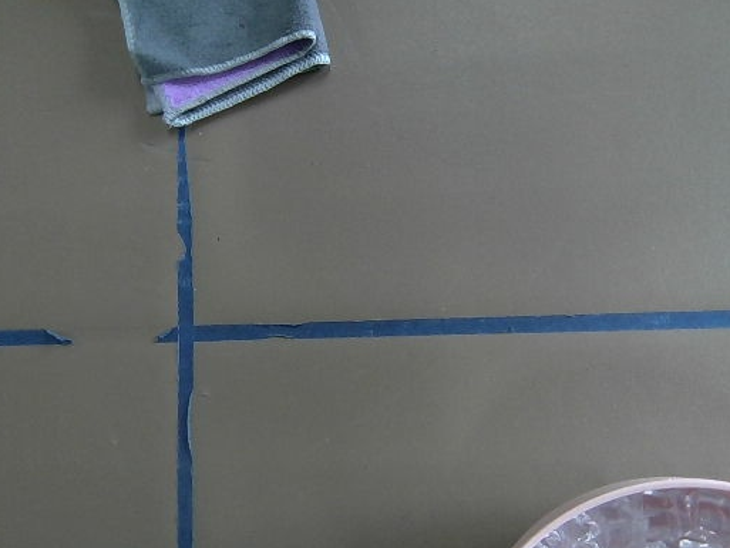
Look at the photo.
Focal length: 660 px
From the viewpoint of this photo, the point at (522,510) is 37 cm away.
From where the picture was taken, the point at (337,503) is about 39 cm away.
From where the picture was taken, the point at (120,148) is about 43 cm away.
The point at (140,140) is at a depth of 42 cm.
